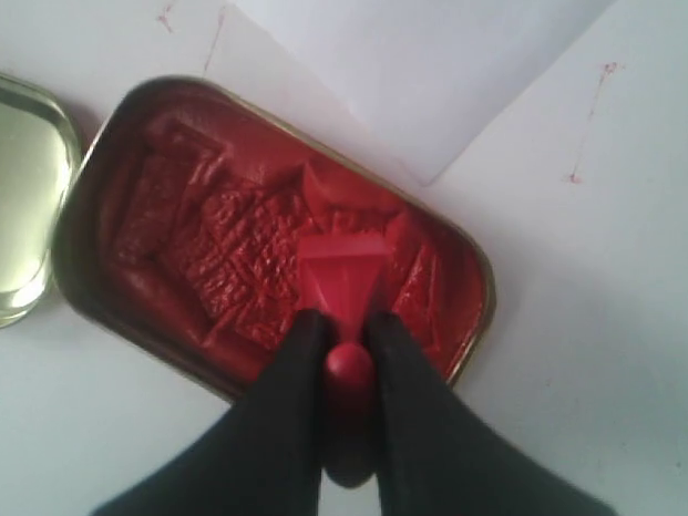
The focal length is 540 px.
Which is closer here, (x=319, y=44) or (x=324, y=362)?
(x=324, y=362)

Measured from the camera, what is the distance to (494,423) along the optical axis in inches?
7.60

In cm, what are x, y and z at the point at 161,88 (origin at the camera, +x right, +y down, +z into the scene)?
(-5.9, -5.5, 17.4)

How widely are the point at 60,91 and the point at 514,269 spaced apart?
172mm

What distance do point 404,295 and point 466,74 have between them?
7.8cm

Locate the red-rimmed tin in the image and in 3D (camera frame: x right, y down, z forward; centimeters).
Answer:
[479,279], at (4.5, 0.7, 18.5)

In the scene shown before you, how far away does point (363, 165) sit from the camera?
18.9 cm

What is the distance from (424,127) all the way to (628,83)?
69 millimetres

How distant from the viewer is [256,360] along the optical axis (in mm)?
185

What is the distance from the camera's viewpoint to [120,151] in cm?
17.8

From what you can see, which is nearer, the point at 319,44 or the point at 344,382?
the point at 344,382

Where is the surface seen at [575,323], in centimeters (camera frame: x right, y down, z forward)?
(7.9, 2.2, 18.9)

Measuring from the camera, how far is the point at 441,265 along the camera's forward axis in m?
0.182

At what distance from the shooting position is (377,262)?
0.380 ft

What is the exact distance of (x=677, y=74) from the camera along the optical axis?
18.2cm

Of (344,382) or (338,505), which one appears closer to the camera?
(344,382)

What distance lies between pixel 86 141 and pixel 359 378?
147 mm

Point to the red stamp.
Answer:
(344, 274)

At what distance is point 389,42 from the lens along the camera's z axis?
0.184 meters
